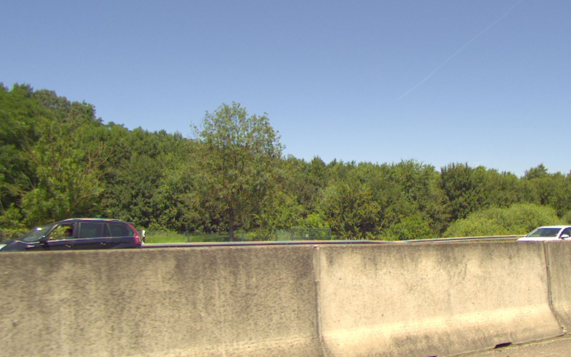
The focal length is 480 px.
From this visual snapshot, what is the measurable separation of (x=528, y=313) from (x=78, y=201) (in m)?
27.9

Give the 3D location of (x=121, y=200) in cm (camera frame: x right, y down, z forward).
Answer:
(-2358, 303, 7078)

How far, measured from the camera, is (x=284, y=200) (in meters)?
56.4

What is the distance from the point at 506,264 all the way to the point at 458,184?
5579 centimetres

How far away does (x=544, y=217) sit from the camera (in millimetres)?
43229

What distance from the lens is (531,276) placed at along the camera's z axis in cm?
599

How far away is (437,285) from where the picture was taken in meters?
5.20

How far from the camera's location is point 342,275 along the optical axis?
15.2ft

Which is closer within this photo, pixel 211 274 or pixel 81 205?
pixel 211 274

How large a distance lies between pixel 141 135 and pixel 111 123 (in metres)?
6.79

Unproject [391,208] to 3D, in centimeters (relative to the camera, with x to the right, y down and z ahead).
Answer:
(1216, 334, 5502)

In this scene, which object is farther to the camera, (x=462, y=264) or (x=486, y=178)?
(x=486, y=178)

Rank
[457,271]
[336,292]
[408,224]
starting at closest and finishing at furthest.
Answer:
1. [336,292]
2. [457,271]
3. [408,224]

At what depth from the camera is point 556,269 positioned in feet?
20.3

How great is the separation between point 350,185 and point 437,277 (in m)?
49.7

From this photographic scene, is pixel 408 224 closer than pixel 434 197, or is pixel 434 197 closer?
pixel 408 224

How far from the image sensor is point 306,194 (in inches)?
2480

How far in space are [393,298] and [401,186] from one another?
188 feet

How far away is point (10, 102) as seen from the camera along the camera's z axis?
5744cm

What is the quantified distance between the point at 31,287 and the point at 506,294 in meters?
5.04

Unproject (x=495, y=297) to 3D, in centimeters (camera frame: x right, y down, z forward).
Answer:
(250, 136, 563)

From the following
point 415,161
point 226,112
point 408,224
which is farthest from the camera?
point 415,161

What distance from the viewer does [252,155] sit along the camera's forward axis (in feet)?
138
